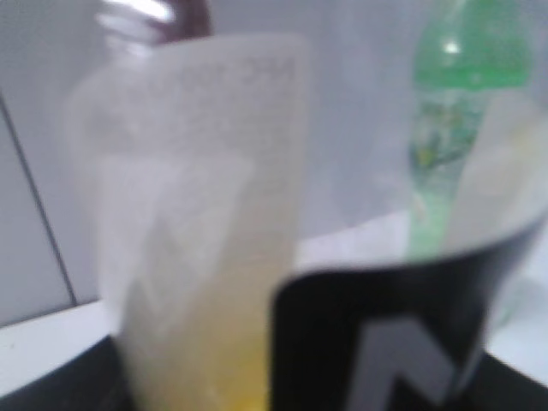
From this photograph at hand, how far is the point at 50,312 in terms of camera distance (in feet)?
0.96

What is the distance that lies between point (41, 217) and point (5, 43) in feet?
0.34

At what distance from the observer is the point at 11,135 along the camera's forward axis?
24.7cm

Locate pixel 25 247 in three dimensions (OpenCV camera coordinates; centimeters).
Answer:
(-16.2, 3.5, 27.4)

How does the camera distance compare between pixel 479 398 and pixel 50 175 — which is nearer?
pixel 479 398

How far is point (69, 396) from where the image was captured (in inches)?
2.53

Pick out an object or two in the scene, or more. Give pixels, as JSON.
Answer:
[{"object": "bottle", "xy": [223, 257]}]

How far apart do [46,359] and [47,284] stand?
0.06 metres

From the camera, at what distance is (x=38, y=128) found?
0.825 ft

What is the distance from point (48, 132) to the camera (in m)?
0.26

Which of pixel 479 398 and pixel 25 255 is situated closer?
pixel 479 398

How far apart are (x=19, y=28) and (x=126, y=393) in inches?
9.21

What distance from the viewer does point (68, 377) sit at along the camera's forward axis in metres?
0.07

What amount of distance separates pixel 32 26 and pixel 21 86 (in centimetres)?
3.4

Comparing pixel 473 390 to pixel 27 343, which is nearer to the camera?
pixel 473 390

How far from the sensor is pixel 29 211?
10.49 inches

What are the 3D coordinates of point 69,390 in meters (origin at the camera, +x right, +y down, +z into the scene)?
(-0.032, 0.031, 0.066)

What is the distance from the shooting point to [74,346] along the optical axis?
0.25 m
